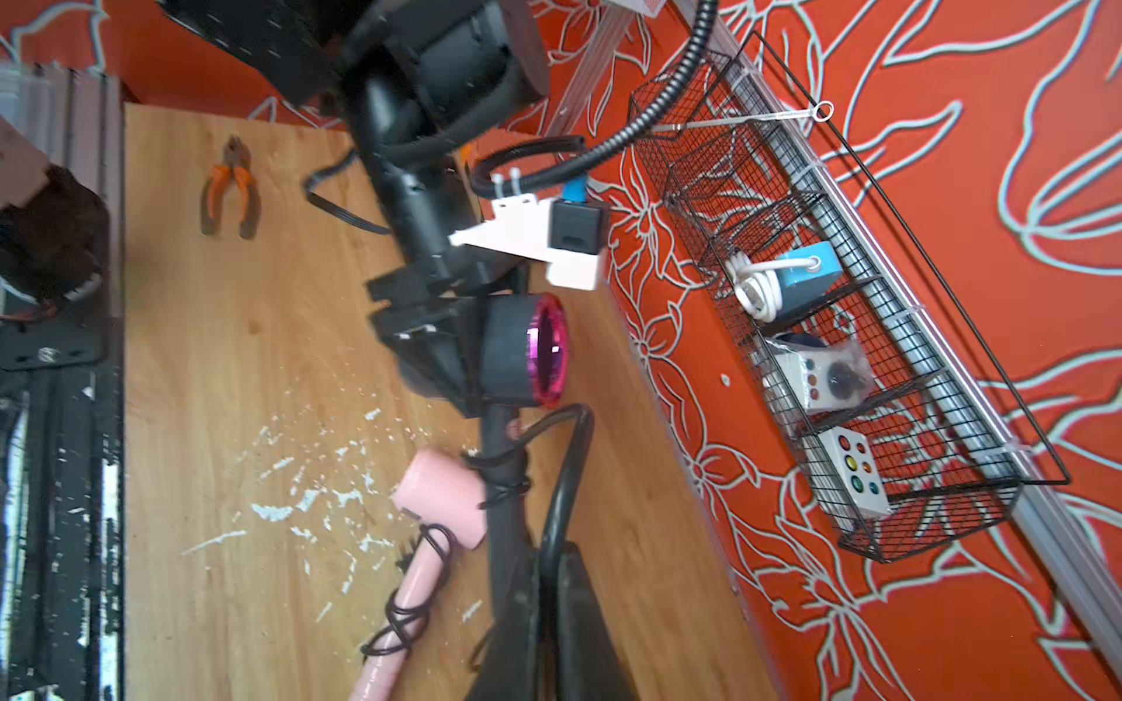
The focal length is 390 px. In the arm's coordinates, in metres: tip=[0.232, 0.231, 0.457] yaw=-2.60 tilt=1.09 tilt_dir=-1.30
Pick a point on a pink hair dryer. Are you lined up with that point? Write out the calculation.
Pink hair dryer: pixel (438, 492)
Going straight down, the gripper lands at: (368, 596)
Gap right in the picture ≈ 0.045 m
Gap up in the picture ≈ 0.093 m
Picture right, in the arm's axes = (cos(yaw), sin(yaw)) = (cos(-2.60), sin(-2.60)) = (-0.857, -0.516)
Picture up, in the arm's axes = (-sin(yaw), cos(yaw)) = (0.516, -0.857)
Move = gap right × picture right + gap up × picture up = 0.045 × (-0.857, -0.516) + 0.093 × (0.516, -0.857) = (0.009, -0.103) m
Target = tip + move = (0.232, 0.231) + (0.009, -0.103) = (0.241, 0.128) m
Distance to move = √(0.009² + (-0.103)²) = 0.103 m
Lined up (within 0.02 m)? 0.103 ≥ 0.02, so no
